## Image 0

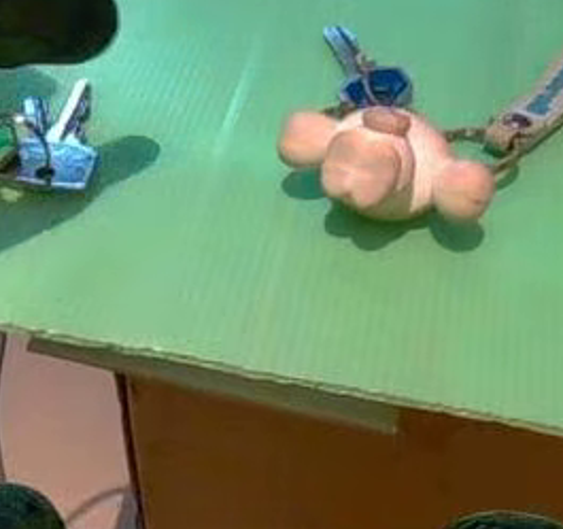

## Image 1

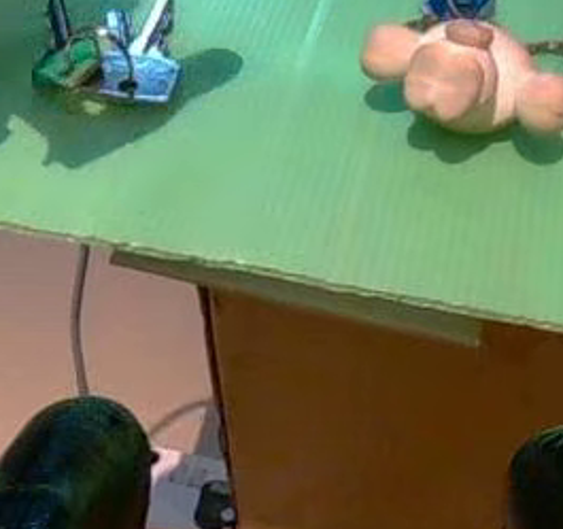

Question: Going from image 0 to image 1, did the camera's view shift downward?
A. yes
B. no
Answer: A

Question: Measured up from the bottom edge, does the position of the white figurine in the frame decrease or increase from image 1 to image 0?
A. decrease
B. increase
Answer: A

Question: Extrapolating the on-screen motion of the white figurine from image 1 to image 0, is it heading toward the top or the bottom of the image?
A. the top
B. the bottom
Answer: B

